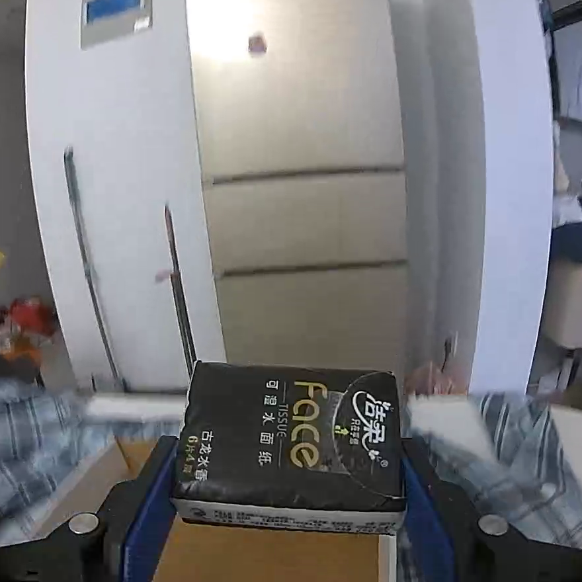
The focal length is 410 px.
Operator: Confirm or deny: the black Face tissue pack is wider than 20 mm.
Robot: yes
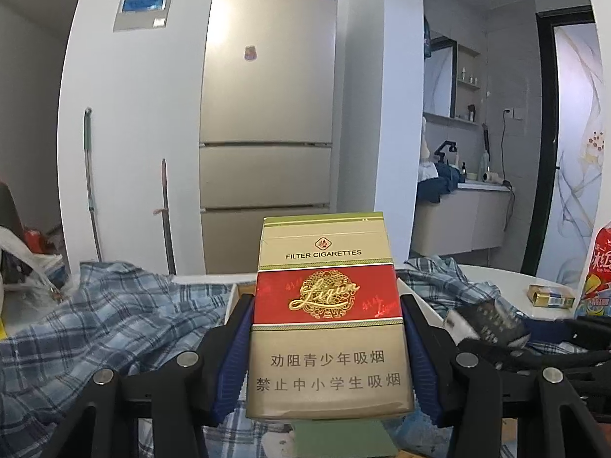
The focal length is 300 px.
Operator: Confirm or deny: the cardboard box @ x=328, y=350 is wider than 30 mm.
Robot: yes
